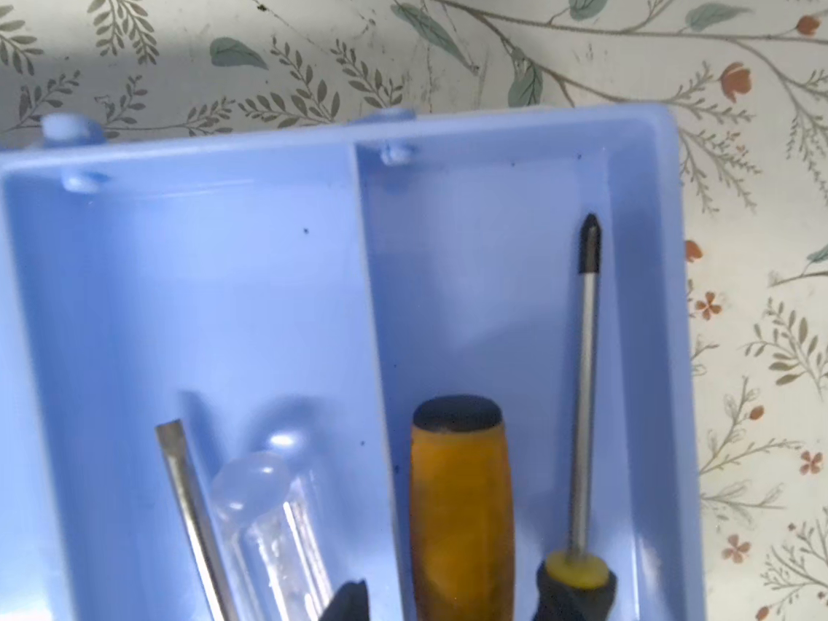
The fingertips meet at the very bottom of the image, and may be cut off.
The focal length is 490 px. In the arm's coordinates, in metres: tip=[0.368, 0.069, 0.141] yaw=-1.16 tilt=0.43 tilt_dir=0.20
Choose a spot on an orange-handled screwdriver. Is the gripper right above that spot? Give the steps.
Orange-handled screwdriver: pixel (463, 540)
Going straight down, the gripper lands at: (450, 610)
Error right in the picture ≈ 0.002 m
Error up in the picture ≈ 0.013 m
Picture right, in the arm's axes = (cos(yaw), sin(yaw)) = (cos(-1.16), sin(-1.16)) = (0.399, -0.917)
Picture up, in the arm's axes = (-sin(yaw), cos(yaw)) = (0.917, 0.399)
Move = error right × picture right + error up × picture up = 0.002 × (0.399, -0.917) + 0.013 × (0.917, 0.399) = (0.013, 0.003) m
Goal = tip + move = (0.368, 0.069) + (0.013, 0.003) = (0.381, 0.072) m
Distance to move = √(0.013² + 0.003²) = 0.013 m
Lined up (within 0.02 m)? 0.013 < 0.02, so yes
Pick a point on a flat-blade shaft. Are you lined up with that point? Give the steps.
Flat-blade shaft: pixel (204, 547)
Going straight down, the gripper lands at: (450, 610)
Error right in the picture ≈ -0.051 m
Error up in the picture ≈ 0.006 m
Picture right, in the arm's axes = (cos(yaw), sin(yaw)) = (cos(-1.16), sin(-1.16)) = (0.399, -0.917)
Picture up, in the arm's axes = (-sin(yaw), cos(yaw)) = (0.917, 0.399)
Move = error right × picture right + error up × picture up = -0.051 × (0.399, -0.917) + 0.006 × (0.917, 0.399) = (-0.015, 0.049) m
Goal = tip + move = (0.368, 0.069) + (-0.015, 0.049) = (0.353, 0.118) m
Distance to move = √((-0.015)² + 0.049²) = 0.051 m
Lined up (within 0.02 m)? 0.051 ≥ 0.02, so no
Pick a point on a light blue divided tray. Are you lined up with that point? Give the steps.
Light blue divided tray: pixel (273, 283)
Going straight down, the gripper lands at: (450, 610)
Error right in the picture ≈ -0.038 m
Error up in the picture ≈ 0.059 m
Picture right, in the arm's axes = (cos(yaw), sin(yaw)) = (cos(-1.16), sin(-1.16)) = (0.399, -0.917)
Picture up, in the arm's axes = (-sin(yaw), cos(yaw)) = (0.917, 0.399)
Move = error right × picture right + error up × picture up = -0.038 × (0.399, -0.917) + 0.059 × (0.917, 0.399) = (0.039, 0.058) m
Goal = tip + move = (0.368, 0.069) + (0.039, 0.058) = (0.407, 0.127) m
Distance to move = √(0.039² + 0.058²) = 0.070 m
Lined up (within 0.02 m)? 0.070 ≥ 0.02, so no
